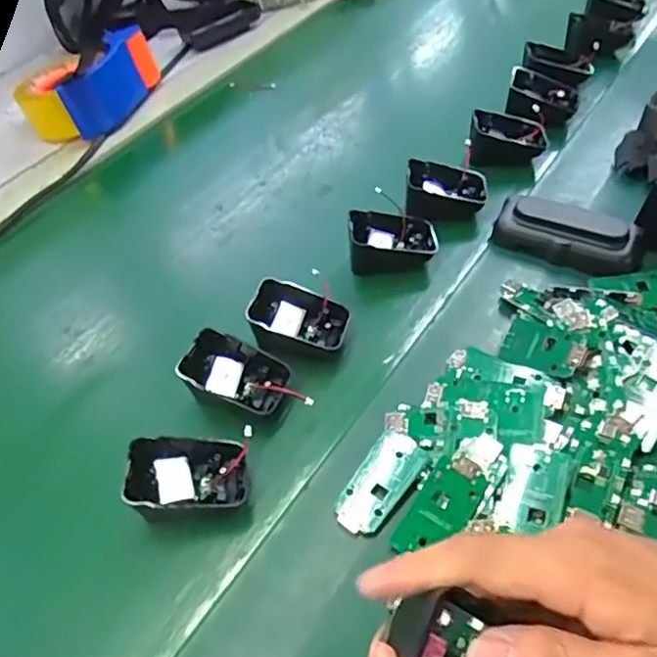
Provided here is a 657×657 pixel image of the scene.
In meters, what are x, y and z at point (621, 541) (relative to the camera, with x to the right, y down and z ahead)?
(0.105, 0.076, 0.224)

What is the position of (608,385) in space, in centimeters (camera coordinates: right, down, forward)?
(16.6, 3.4, 36.9)

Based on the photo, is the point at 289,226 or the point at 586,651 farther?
the point at 289,226

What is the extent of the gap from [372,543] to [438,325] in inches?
6.67

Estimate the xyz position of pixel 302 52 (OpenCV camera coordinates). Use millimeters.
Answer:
(-38, -395, 872)

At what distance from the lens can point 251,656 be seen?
307 millimetres

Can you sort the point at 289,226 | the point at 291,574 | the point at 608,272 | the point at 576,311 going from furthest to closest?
the point at 289,226 → the point at 608,272 → the point at 576,311 → the point at 291,574

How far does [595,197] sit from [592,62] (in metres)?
0.23

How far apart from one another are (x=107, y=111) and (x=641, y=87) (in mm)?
571

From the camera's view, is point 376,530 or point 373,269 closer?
point 376,530

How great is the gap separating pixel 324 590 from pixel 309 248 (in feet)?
1.01

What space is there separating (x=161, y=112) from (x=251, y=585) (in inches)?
23.09

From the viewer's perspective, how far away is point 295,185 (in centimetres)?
57.8

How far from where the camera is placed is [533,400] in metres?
0.36

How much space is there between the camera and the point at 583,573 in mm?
215

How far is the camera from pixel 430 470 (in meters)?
0.36

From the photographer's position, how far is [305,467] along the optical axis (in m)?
0.39

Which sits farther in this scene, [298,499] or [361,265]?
[361,265]

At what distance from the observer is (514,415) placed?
14.19 inches

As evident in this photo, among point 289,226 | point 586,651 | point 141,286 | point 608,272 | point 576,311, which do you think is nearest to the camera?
point 586,651

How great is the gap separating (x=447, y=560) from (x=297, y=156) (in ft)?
1.53

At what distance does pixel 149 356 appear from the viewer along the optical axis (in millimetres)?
913

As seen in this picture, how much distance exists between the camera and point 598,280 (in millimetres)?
456
